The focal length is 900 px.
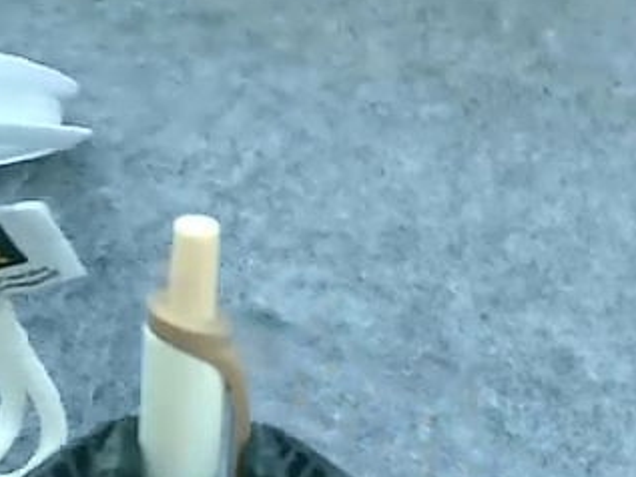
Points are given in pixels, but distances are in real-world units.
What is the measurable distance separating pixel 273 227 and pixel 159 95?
0.06 meters

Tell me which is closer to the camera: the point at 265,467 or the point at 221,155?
the point at 265,467

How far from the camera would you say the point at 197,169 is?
0.828 ft

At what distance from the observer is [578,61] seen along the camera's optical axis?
24.8cm

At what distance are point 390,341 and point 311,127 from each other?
64 mm

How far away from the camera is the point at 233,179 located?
0.25 meters

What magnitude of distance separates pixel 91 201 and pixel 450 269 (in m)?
0.10

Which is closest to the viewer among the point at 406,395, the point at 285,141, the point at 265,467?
the point at 265,467

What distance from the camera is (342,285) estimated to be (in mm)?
236

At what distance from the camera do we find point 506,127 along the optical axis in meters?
0.24

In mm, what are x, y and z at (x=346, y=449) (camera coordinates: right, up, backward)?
(7, -52, -221)

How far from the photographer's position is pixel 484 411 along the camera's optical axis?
0.22 metres

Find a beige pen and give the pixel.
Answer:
(177, 377)

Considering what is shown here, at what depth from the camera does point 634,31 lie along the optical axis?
0.25 metres

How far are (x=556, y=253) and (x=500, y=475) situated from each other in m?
0.06

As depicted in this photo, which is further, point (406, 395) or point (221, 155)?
point (221, 155)

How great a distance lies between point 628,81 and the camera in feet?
0.80

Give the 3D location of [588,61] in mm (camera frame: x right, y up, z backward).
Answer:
(71, 47, -248)
